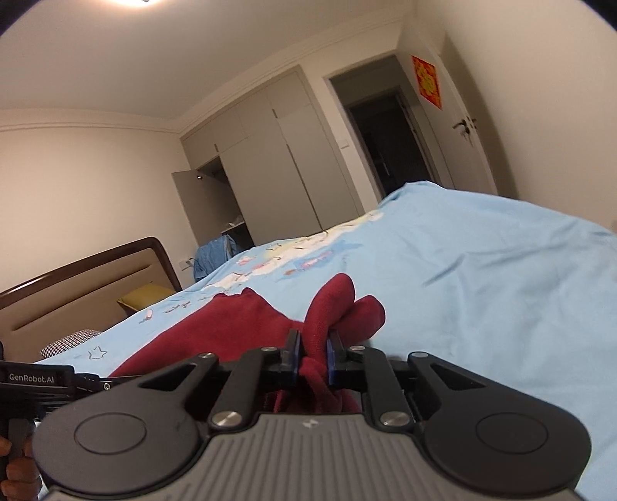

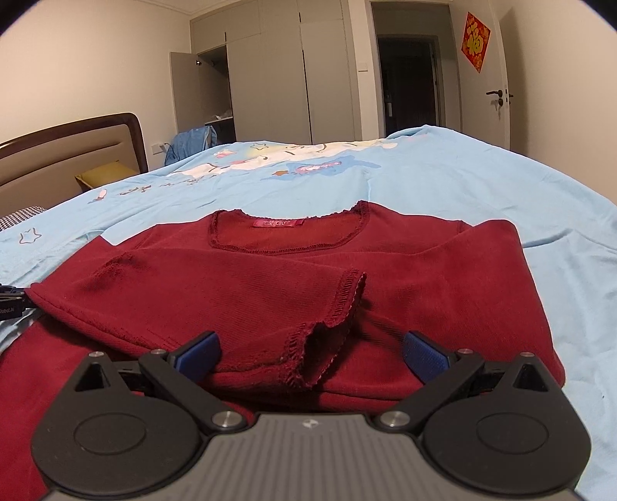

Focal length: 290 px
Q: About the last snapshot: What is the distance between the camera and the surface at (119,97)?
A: approx. 1.83 meters
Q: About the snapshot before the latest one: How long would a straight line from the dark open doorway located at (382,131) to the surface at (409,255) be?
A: approx. 4.39 meters
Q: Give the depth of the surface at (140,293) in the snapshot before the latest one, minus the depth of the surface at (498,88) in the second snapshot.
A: 0.54 meters
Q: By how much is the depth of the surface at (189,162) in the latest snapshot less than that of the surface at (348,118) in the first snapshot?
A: 1.48 meters
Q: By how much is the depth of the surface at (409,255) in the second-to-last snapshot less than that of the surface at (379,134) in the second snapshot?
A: 2.07 meters
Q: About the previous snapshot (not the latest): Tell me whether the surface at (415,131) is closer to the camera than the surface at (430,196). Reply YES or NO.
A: NO
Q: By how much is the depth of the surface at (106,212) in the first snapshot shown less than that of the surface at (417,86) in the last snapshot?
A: 1.31 meters
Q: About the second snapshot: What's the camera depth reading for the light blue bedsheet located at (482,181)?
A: approx. 0.39 meters
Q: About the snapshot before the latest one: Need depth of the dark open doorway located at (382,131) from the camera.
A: approx. 4.17 meters
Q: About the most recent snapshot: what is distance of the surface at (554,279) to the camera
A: approx. 0.17 meters
